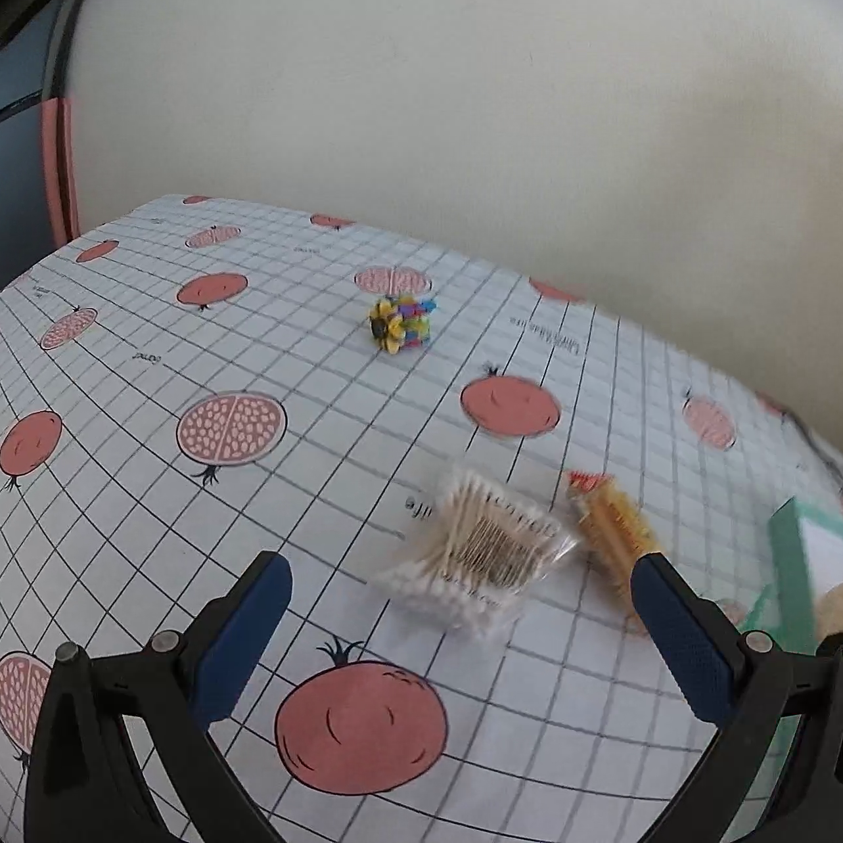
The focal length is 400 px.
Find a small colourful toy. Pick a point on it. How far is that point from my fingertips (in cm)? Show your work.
Where the fingertips would meet: at (458, 545), depth: about 13.1 cm
Small colourful toy: at (400, 322), depth: about 26.7 cm
Ahead = object depth - fingertip depth = 26.7 - 13.1 = 13.6 cm
Right of the fingertips: about -4.0 cm
Down from the fingertips: about -11.6 cm
Total distance = sqrt(ahead^2 + right^2 + down^2) = sqrt(13.6^2 + (-4.0)^2 + (-11.6)^2) = 18.3 cm
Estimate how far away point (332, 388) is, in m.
0.25
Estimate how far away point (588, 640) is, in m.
0.18
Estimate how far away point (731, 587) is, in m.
0.21
